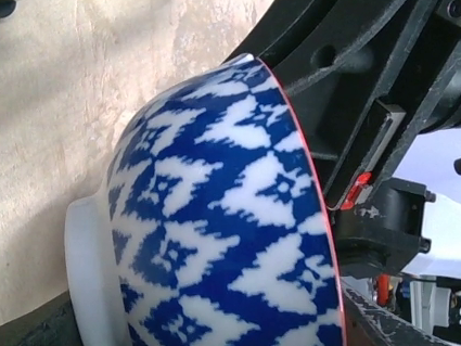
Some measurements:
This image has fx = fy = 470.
range to the blue patterned bowl at (229, 279) from gripper tips - 0.06 meters
